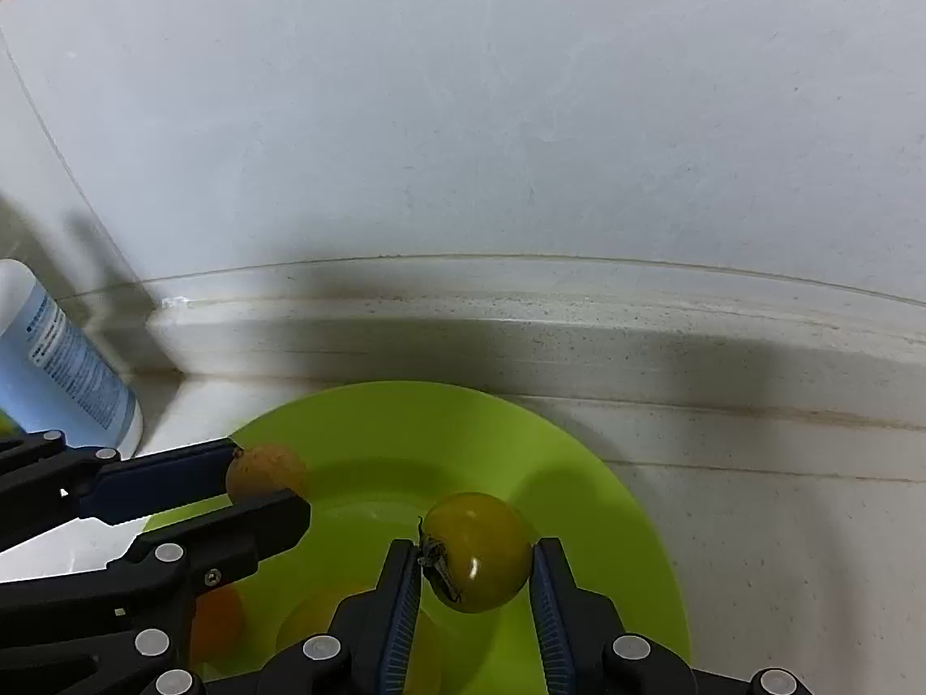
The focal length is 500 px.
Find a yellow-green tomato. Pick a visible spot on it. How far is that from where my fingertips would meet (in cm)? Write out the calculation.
Where the fingertips would meet: at (478, 555), depth ≈ 12.9 cm
Yellow-green tomato: at (478, 552), depth ≈ 10.8 cm
Ahead = object depth − fingertip depth = 10.8 − 12.9 = -2.1 cm
Right of the fingertips ≈ 0.0 cm
Down from the fingertips ≈ -0.7 cm
Total distance = √(ahead² + right² + down²) = √((-2.1)² + 0.0² + (-0.7)²) = 2.2 cm
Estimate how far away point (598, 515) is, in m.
0.161
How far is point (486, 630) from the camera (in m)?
0.157
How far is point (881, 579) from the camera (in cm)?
14.1
